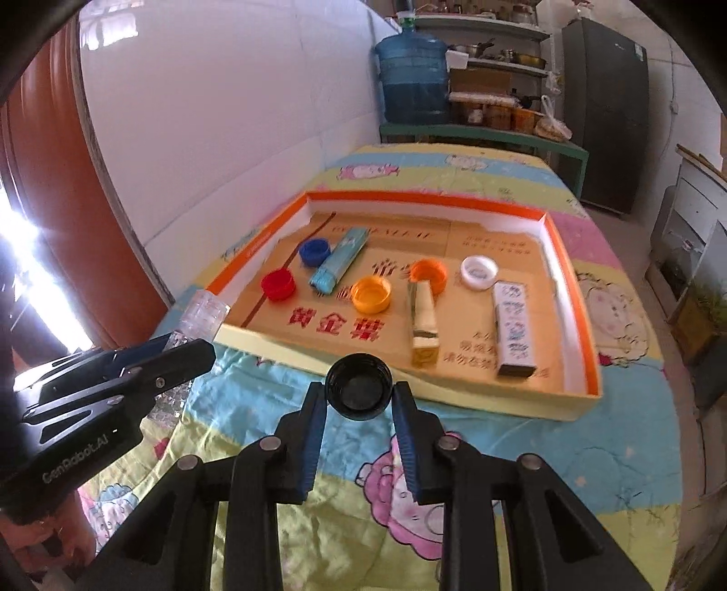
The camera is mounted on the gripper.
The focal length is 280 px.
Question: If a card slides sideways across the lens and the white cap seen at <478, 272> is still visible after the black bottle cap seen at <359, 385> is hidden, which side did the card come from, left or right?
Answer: left

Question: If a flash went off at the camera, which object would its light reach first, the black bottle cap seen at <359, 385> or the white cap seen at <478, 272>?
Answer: the black bottle cap

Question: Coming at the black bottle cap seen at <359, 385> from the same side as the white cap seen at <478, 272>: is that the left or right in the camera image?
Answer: right

